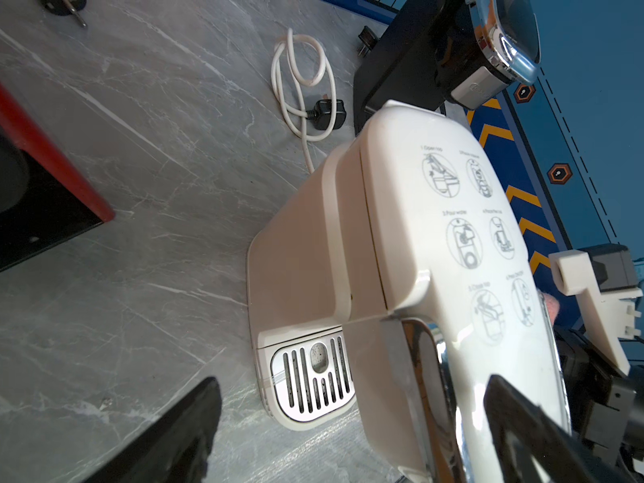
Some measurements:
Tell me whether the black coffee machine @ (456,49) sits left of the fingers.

Nope.

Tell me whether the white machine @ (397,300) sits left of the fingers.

Nope.

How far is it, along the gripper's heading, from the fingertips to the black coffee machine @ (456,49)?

About 30.4 cm.

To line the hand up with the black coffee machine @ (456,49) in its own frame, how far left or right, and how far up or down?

11.6 cm right, then 12.8 cm up.

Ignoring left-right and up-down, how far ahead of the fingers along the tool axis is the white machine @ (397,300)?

About 2.5 cm.

